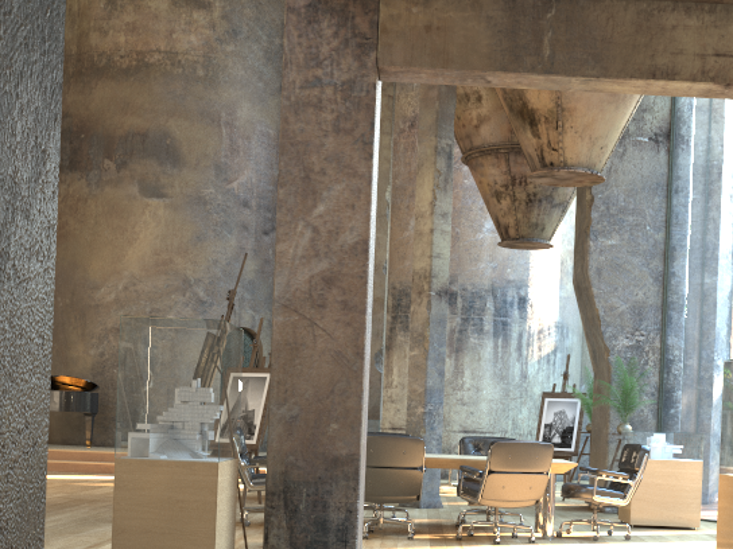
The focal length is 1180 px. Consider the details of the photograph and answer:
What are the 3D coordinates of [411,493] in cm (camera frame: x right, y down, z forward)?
(38, 184, 986)

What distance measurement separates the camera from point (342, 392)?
7761 mm

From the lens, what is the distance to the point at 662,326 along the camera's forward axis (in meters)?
14.1

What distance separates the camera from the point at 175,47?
22.1m

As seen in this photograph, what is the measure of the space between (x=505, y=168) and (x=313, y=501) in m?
9.90

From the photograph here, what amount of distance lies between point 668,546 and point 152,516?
5.12 metres

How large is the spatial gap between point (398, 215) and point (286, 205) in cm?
1388

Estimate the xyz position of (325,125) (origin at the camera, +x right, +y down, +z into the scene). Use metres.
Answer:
(-0.26, -0.96, 7.99)

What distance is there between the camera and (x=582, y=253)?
1471 cm

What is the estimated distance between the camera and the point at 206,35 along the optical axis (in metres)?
22.2

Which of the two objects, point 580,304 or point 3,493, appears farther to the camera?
point 580,304

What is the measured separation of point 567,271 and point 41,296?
21.5m

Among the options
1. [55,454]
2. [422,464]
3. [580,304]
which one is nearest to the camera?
[422,464]

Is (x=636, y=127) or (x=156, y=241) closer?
(x=636, y=127)

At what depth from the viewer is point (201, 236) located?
71.5ft

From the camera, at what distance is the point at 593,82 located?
8.04m

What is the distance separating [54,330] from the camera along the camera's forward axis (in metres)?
22.1

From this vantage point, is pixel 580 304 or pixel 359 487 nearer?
pixel 359 487

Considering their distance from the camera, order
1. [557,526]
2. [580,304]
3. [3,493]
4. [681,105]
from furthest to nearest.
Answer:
1. [681,105]
2. [580,304]
3. [557,526]
4. [3,493]

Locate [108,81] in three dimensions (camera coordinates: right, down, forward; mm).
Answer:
(-4547, -3366, 22116)

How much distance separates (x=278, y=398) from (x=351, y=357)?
1.80 feet

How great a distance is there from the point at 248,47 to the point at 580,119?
11496 mm

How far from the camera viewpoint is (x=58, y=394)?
65.3 ft
